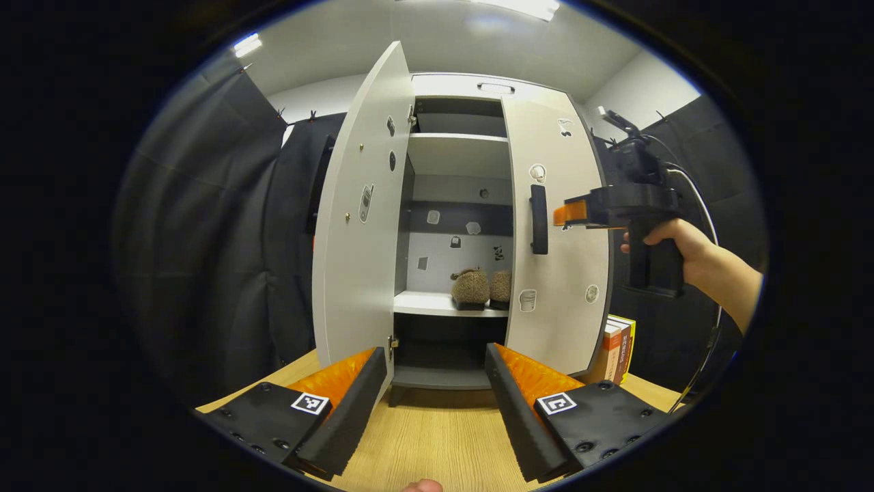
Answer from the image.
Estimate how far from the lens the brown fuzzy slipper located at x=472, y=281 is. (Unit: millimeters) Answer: It's 462 mm away.
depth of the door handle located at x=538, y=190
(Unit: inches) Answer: About 15.8 in.
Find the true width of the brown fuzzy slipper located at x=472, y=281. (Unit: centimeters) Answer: It's about 8.5 cm across.
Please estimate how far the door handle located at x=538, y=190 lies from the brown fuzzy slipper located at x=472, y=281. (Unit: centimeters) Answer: Estimated: 26.0 cm.
